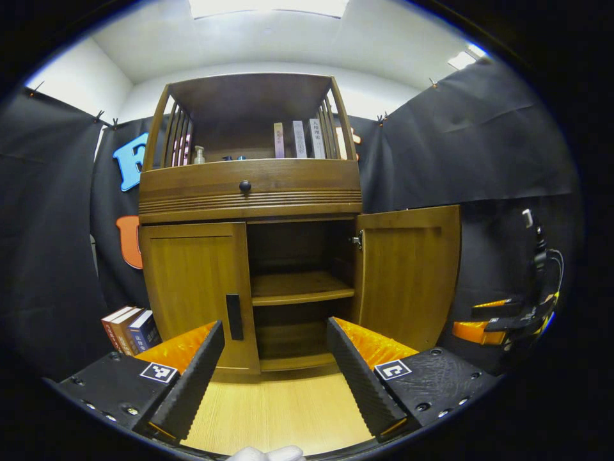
| line length the surface at (140, 126) to the small pale pump bottle seen at (199, 154) | 591 mm |
| the surface at (283, 84) distance from the surface at (362, 116) | 880 mm |
| the small pale pump bottle seen at (199, 154) depth (from camera) | 719 mm |
| the surface at (283, 84) depth from viewpoint | 545 mm |
| dist the surface at (238, 289) to the surface at (271, 277) | 250 mm |
| d(the surface at (441, 268), the surface at (379, 359)) | 258 mm |
| distance from camera to the surface at (140, 126) | 734 mm |
| the surface at (362, 116) depth | 1204 mm |
